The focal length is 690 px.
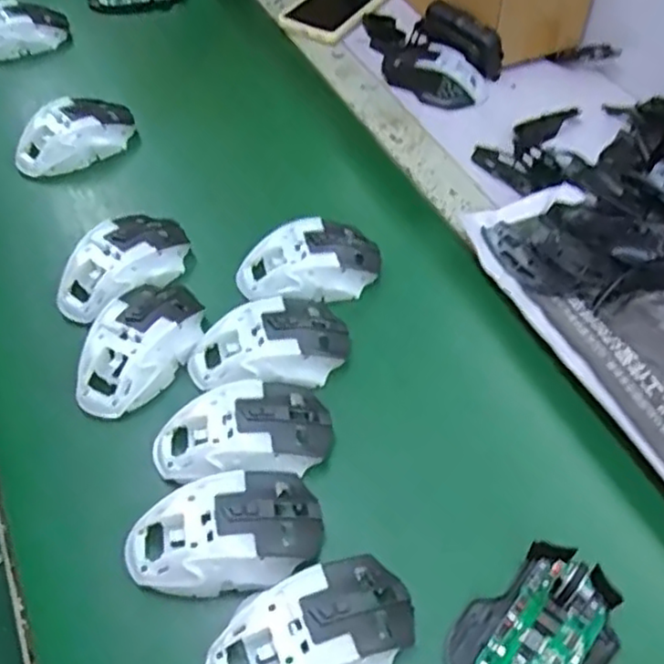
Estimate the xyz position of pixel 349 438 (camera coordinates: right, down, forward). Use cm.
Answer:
(1.2, 7.3, 47.5)

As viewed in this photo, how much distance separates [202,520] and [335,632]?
0.327 feet

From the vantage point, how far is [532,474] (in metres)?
0.451

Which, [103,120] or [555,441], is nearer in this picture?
[555,441]

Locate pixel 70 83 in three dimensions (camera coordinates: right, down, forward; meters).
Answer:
(-0.271, -0.258, 0.712)

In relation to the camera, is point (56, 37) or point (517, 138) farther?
point (56, 37)

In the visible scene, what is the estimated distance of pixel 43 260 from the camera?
64.9cm

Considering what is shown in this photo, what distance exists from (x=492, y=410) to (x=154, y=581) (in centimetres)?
24.8

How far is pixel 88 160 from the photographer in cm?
64.4

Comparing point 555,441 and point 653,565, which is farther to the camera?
point 555,441

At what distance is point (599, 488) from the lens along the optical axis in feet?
1.453

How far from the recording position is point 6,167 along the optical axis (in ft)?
2.156

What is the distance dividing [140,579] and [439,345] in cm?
26.5

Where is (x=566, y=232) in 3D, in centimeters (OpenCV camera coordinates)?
(20.0, -8.5, 58.5)

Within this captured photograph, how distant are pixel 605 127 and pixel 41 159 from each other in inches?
21.95

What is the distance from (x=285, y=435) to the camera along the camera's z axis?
1.464ft

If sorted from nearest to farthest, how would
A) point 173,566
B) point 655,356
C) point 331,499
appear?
point 173,566
point 331,499
point 655,356

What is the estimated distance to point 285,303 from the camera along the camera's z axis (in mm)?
505

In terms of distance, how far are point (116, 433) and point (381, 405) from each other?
253mm

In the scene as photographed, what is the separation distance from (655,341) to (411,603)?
28.6cm

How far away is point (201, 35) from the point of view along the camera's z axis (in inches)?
32.34

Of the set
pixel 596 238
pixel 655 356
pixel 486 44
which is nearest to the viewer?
pixel 655 356

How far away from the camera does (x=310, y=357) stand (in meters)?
0.491
